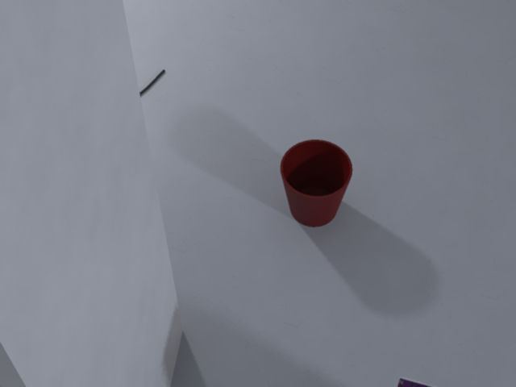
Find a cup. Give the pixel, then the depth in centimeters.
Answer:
(315, 178), 122.5 centimeters

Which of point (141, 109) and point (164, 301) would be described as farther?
point (164, 301)

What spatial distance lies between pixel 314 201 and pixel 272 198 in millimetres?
111

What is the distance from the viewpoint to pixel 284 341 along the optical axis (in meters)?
1.12

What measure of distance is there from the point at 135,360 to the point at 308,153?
0.42 meters

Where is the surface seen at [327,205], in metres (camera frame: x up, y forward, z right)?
(-0.015, 1.150, 0.088)

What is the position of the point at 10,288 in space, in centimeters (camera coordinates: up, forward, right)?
(-5.3, 50.9, -13.8)

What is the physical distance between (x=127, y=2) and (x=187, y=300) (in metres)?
0.54

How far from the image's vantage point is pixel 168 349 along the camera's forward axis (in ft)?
3.42

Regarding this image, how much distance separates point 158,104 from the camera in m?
1.33

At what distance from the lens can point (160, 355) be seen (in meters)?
0.99

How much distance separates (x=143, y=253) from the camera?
0.84 metres

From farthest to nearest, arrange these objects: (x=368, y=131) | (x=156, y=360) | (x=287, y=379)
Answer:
(x=368, y=131) → (x=287, y=379) → (x=156, y=360)

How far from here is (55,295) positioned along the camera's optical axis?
23.36 inches

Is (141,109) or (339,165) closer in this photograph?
(141,109)

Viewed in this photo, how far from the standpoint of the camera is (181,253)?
118.7 cm

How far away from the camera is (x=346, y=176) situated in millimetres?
1169

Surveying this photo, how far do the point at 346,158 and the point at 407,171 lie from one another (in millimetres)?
133
